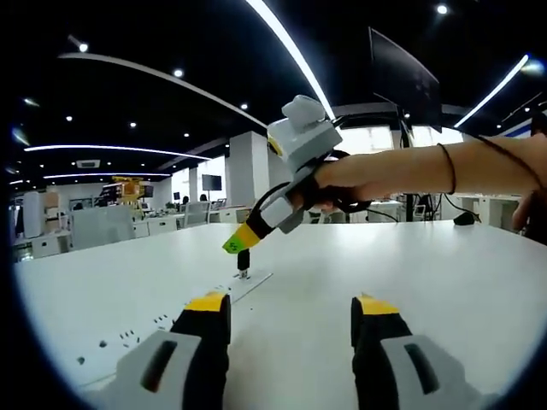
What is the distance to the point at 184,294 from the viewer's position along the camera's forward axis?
176mm

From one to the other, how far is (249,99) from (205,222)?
244.7cm

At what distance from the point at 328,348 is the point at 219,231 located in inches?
23.92

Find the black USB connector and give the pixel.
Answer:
(243, 260)

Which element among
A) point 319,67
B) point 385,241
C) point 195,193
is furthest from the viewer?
point 195,193

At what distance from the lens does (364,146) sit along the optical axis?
4.069 metres

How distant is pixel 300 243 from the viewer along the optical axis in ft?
1.357

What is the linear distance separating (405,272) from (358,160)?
0.161 metres

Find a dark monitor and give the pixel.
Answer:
[403,74]

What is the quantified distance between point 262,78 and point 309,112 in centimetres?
306.7

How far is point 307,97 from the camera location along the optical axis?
0.554ft

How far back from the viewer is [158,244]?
431mm

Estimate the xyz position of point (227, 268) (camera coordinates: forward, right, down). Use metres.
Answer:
(0.268, -0.096, 0.094)

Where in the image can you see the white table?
(444, 283)

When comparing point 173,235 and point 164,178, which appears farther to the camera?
point 164,178

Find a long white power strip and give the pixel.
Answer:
(176,313)

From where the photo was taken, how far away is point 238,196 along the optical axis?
4.152m

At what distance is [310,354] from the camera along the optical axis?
9.4 cm

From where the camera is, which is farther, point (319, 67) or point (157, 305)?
point (319, 67)

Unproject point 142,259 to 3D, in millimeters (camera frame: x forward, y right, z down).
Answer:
(290, -320, 108)

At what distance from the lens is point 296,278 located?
22.9 centimetres
